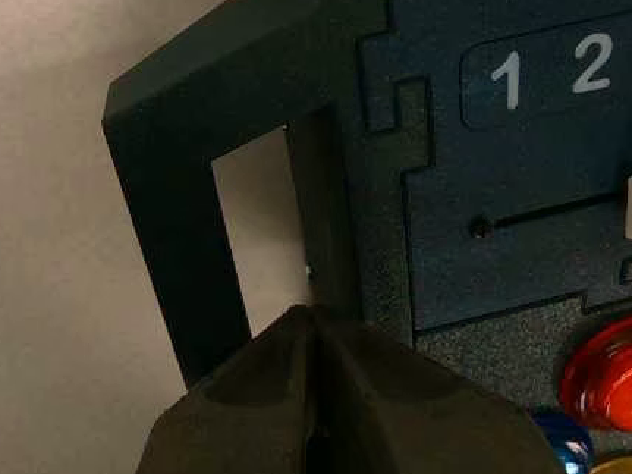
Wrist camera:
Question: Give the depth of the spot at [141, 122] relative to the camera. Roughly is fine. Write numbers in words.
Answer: Ten centimetres

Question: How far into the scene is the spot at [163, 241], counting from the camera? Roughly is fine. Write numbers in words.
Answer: Eleven centimetres

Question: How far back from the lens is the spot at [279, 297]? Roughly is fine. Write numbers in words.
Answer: Twenty-three centimetres

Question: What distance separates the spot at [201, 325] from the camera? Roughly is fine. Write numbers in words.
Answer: Twelve centimetres

